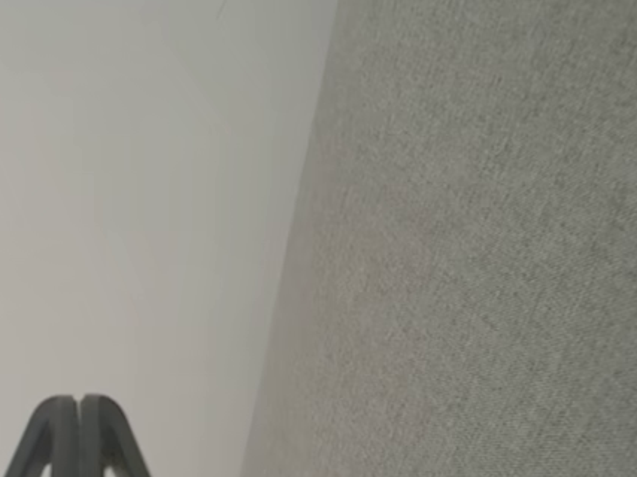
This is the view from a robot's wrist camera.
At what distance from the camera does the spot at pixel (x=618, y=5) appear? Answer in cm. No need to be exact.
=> The camera is 20 centimetres from the spot at pixel (x=618, y=5).
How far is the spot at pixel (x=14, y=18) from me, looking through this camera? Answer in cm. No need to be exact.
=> Depth: 53 centimetres.
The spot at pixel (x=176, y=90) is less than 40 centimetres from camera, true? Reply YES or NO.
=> NO
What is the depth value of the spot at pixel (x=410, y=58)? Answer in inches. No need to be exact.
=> The depth is 11 inches.
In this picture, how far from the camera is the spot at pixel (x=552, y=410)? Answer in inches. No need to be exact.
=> It's about 8 inches away.
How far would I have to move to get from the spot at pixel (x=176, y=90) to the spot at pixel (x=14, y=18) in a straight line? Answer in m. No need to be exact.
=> Straight line: 0.14 metres.
